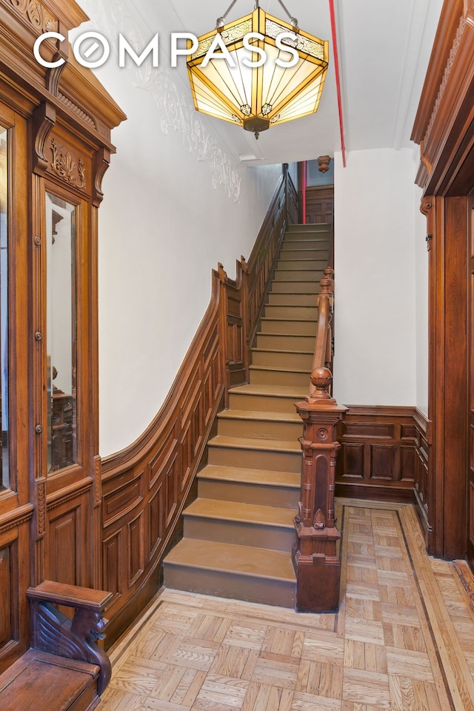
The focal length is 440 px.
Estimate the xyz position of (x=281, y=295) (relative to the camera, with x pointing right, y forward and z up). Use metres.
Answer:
(0.58, 5.66, 0.79)

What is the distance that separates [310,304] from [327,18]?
3.13m

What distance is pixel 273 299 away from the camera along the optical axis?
5648 millimetres

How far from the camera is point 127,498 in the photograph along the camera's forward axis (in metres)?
2.29

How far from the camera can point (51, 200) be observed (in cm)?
156

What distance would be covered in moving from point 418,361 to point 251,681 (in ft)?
10.1

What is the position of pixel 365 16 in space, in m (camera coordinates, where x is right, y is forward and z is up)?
(0.76, 2.57, 2.00)

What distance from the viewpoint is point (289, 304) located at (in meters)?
5.48

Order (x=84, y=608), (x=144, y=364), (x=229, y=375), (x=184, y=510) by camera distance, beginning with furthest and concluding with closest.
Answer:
(x=229, y=375)
(x=184, y=510)
(x=144, y=364)
(x=84, y=608)

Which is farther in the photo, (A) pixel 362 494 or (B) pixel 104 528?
(A) pixel 362 494

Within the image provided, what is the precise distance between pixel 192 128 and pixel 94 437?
2488 mm

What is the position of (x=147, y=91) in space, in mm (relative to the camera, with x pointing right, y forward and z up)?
(-522, 2525, 1532)

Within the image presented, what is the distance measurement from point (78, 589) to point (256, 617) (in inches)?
54.4

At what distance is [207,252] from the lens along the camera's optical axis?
3586 mm

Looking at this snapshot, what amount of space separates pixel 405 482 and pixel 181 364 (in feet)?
8.45

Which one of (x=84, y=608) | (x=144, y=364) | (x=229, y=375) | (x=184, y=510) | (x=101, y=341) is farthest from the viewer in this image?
(x=229, y=375)

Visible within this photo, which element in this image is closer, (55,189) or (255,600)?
(55,189)

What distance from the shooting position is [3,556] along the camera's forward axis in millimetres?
1370

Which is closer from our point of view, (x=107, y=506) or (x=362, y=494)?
(x=107, y=506)

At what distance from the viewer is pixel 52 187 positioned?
5.05 ft

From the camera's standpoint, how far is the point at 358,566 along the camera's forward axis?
293cm

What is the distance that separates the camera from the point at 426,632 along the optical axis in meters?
2.25

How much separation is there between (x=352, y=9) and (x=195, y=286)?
1.96 m
